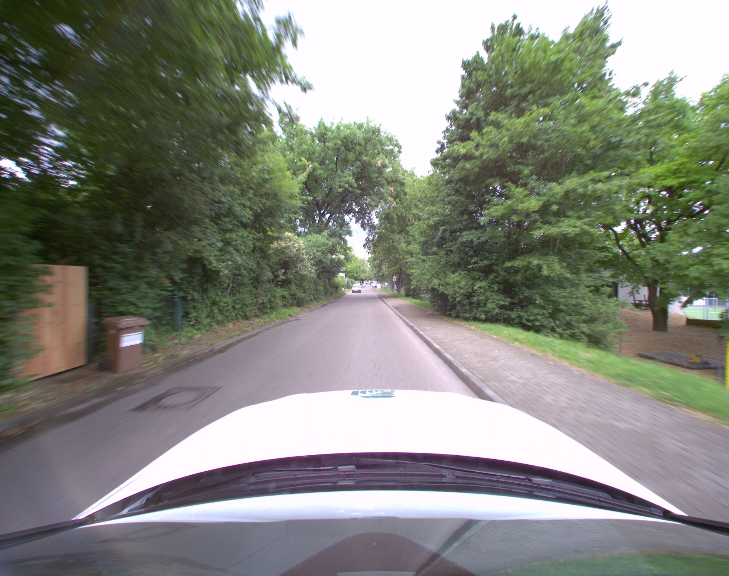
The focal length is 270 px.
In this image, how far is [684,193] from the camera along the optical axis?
39.1ft

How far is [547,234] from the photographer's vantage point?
319 inches

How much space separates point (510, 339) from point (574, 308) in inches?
174

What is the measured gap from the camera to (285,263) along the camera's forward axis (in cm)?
1568

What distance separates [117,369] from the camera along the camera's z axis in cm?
473

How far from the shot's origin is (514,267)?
971 centimetres

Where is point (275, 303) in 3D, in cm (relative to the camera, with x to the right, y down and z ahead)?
(-464, 82, 1348)

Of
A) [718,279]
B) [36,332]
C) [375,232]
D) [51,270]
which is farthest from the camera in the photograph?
[375,232]

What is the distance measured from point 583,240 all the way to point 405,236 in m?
21.8

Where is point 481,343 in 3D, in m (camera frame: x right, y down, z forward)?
(2.74, 1.39, 6.67)

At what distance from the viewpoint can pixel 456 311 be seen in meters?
11.8

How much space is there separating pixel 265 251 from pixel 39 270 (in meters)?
7.33

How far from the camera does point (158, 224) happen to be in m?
5.88

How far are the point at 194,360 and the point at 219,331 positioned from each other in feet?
8.09

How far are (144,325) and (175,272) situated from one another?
147 cm

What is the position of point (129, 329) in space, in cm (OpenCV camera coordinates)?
(-416, 74, 473)

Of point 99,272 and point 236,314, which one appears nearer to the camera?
point 99,272

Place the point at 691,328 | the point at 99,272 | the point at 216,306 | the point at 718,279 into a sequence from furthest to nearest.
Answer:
1. the point at 691,328
2. the point at 718,279
3. the point at 216,306
4. the point at 99,272

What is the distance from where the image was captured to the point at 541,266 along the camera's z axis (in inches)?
337

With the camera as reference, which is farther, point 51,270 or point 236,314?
point 236,314

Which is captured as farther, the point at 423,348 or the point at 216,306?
the point at 216,306

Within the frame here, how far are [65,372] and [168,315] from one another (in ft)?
8.65

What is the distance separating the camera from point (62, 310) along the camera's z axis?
14.6ft
